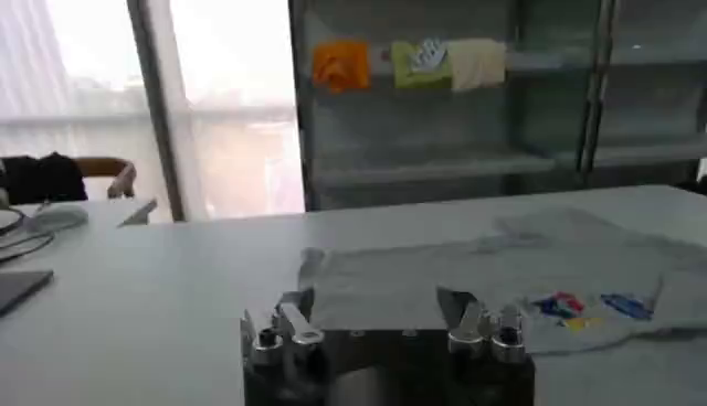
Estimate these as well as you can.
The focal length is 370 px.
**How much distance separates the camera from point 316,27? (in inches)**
About 58.7 inches.

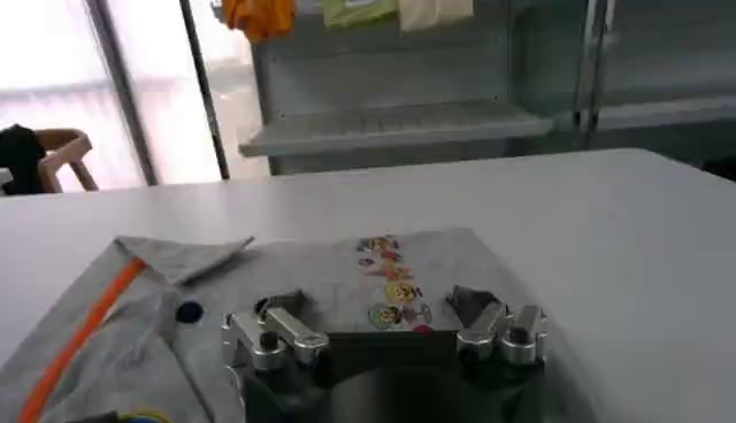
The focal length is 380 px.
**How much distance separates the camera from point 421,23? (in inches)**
About 38.2 inches.

